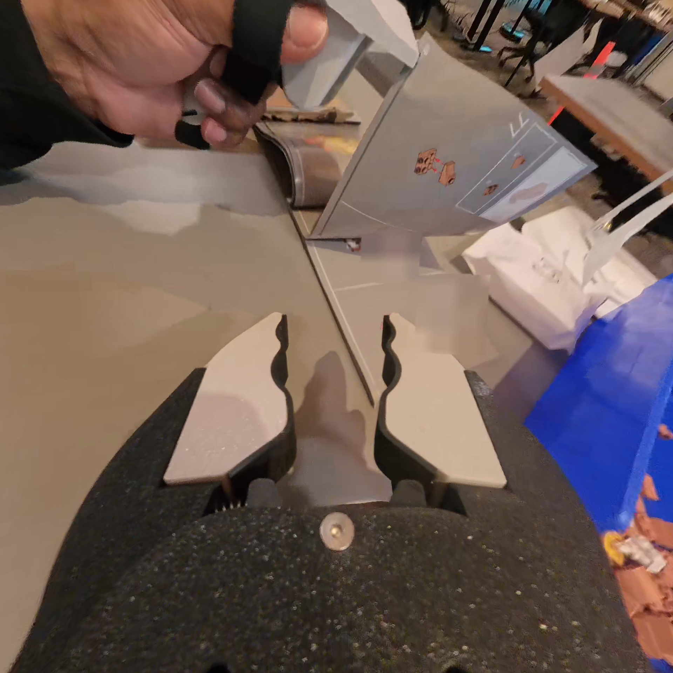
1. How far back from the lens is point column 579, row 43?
approximately 271.9 centimeters
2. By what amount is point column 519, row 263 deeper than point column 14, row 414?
approximately 12.9 centimeters
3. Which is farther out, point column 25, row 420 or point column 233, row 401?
point column 25, row 420
